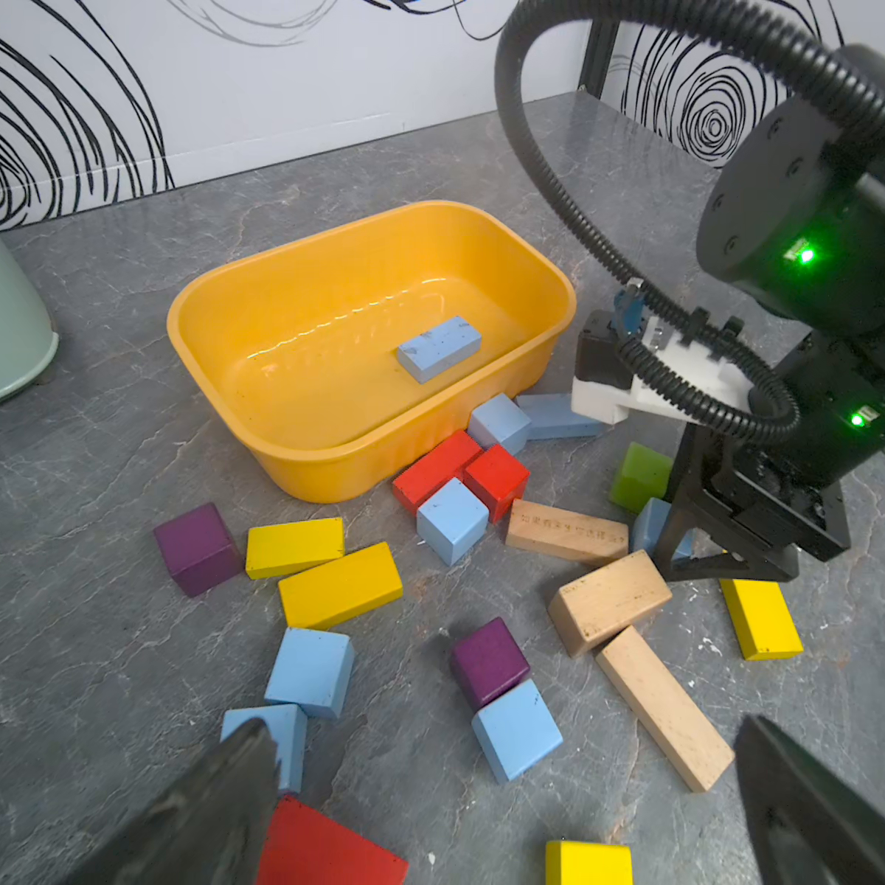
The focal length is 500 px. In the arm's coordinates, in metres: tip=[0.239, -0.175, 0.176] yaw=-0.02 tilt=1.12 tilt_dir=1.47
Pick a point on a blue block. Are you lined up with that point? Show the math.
Blue block: pixel (515, 726)
Spot straight below the gripper: (442, 795)
Gap right in the image ≈ 0.030 m
Gap up in the image ≈ 0.023 m
Image right, in the arm's axes = (cos(yaw), sin(yaw)) = (cos(-0.02), sin(-0.02)) = (1.000, -0.020)
Image up, in the arm's axes = (-sin(yaw), cos(yaw)) = (0.020, 1.000)
Move = gap right × image right + gap up × image up = 0.030 × (1.000, -0.020) + 0.023 × (0.020, 1.000) = (0.030, 0.022) m
Target = tip + move = (0.239, -0.175) + (0.030, 0.022) = (0.269, -0.153) m
Length of the move = √(0.030² + 0.022²) = 0.037 m
Lined up (within 0.02 m)? 0.037 ≥ 0.02, so no
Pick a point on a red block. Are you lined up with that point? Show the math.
Red block: pixel (495, 477)
Spot straight below the gripper: (442, 795)
Gap right in the image ≈ 0.019 m
Gap up in the image ≈ 0.150 m
Image right, in the arm's axes = (cos(yaw), sin(yaw)) = (cos(-0.02), sin(-0.02)) = (1.000, -0.020)
Image up, in the arm's axes = (-sin(yaw), cos(yaw)) = (0.020, 1.000)
Move = gap right × image right + gap up × image up = 0.019 × (1.000, -0.020) + 0.150 × (0.020, 1.000) = (0.022, 0.150) m
Target = tip + move = (0.239, -0.175) + (0.022, 0.150) = (0.261, -0.025) m
Length of the move = √(0.022² + 0.150²) = 0.152 m
Lined up (within 0.02 m)? 0.152 ≥ 0.02, so no
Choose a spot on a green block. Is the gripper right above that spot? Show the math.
Green block: pixel (643, 474)
Spot straight below the gripper: (442, 795)
Gap right in the image ≈ 0.115 m
Gap up in the image ≈ 0.161 m
Image right, in the arm's axes = (cos(yaw), sin(yaw)) = (cos(-0.02), sin(-0.02)) = (1.000, -0.020)
Image up, in the arm's axes = (-sin(yaw), cos(yaw)) = (0.020, 1.000)
Move = gap right × image right + gap up × image up = 0.115 × (1.000, -0.020) + 0.161 × (0.020, 1.000) = (0.118, 0.159) m
Target = tip + move = (0.239, -0.175) + (0.118, 0.159) = (0.357, -0.016) m
Length of the move = √(0.118² + 0.159²) = 0.198 m
Lined up (within 0.02 m)? 0.198 ≥ 0.02, so no
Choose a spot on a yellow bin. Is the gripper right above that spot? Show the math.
Yellow bin: pixel (289, 327)
Spot straight below the gripper: (442, 795)
Gap right in the image ≈ -0.134 m
Gap up in the image ≈ 0.269 m
Image right, in the arm's axes = (cos(yaw), sin(yaw)) = (cos(-0.02), sin(-0.02)) = (1.000, -0.020)
Image up, in the arm's axes = (-sin(yaw), cos(yaw)) = (0.020, 1.000)
Move = gap right × image right + gap up × image up = -0.134 × (1.000, -0.020) + 0.269 × (0.020, 1.000) = (-0.129, 0.272) m
Target = tip + move = (0.239, -0.175) + (-0.129, 0.272) = (0.110, 0.097) m
Length of the move = √((-0.129)² + 0.272²) = 0.301 m
Lined up (within 0.02 m)? 0.301 ≥ 0.02, so no
